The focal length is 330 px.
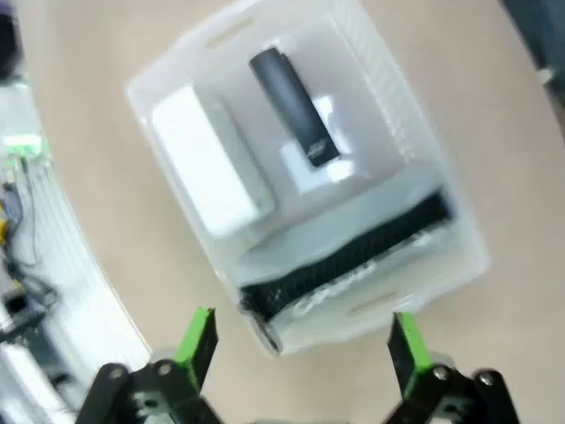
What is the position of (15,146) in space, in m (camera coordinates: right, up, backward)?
(-0.531, 0.133, -0.493)

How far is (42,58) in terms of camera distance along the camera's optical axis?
374 millimetres

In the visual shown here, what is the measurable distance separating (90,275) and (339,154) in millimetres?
571

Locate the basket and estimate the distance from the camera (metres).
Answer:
(383, 115), 0.298 metres

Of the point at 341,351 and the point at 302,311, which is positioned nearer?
the point at 302,311

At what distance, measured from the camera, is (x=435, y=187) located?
0.727 feet

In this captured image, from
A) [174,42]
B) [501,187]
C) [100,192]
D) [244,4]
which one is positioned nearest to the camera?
[244,4]

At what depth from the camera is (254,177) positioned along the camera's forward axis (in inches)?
11.80

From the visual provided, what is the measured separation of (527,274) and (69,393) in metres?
1.059

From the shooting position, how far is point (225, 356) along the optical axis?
0.386m

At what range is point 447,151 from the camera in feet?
0.959

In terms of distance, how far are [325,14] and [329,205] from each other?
195 mm

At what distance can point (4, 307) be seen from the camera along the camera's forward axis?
1.937ft

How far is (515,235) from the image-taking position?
0.940ft

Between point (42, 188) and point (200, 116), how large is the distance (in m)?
0.563

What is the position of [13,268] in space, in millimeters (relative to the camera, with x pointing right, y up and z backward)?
(-707, -144, -647)

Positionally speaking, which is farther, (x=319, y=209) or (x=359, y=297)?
(x=319, y=209)

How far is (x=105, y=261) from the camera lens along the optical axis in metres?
0.403
